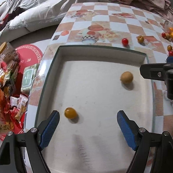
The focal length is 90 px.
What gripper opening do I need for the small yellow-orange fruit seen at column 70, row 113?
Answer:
Approximately 0.9 in
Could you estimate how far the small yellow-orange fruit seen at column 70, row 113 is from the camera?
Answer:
Approximately 6.0 in
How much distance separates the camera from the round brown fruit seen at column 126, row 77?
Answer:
Approximately 6.4 in
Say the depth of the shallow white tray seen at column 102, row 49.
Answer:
Approximately 7.5 in
